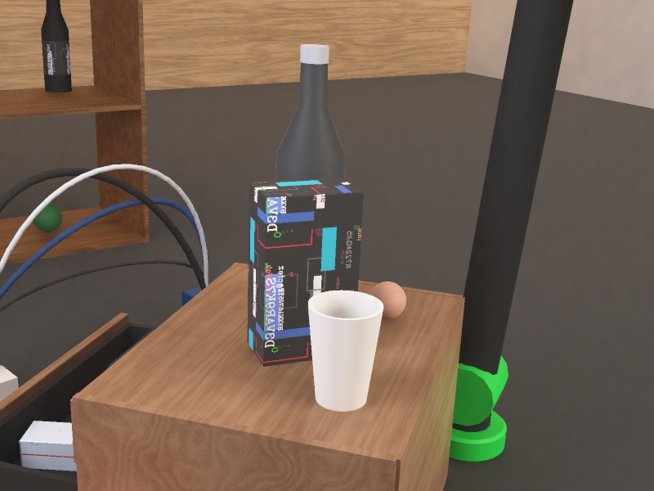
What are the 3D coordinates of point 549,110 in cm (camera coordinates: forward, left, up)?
(103.7, -26.9, 16.2)

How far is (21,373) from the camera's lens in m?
1.35

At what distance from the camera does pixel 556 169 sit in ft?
9.27

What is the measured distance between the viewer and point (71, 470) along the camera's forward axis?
951 mm

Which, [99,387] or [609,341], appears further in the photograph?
[609,341]

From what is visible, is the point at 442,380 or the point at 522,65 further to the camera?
the point at 522,65

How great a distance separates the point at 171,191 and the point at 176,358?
1.57m

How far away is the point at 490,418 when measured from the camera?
1213 millimetres

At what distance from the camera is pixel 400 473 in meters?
0.72

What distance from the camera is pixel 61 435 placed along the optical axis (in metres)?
0.95

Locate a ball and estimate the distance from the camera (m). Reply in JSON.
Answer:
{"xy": [390, 299], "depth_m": 0.960}

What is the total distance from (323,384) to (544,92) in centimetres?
46.7

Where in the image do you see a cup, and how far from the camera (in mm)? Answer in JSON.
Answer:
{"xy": [343, 346], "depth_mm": 753}

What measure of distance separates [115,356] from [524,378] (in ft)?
2.17

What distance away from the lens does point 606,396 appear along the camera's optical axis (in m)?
1.36

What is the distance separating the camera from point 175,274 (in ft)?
5.87

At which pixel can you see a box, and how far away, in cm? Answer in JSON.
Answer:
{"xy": [297, 259], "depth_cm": 83.4}

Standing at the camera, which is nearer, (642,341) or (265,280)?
(265,280)

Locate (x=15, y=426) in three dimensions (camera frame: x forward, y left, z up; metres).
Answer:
(0.958, 0.347, -0.202)

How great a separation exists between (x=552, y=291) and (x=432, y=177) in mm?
932
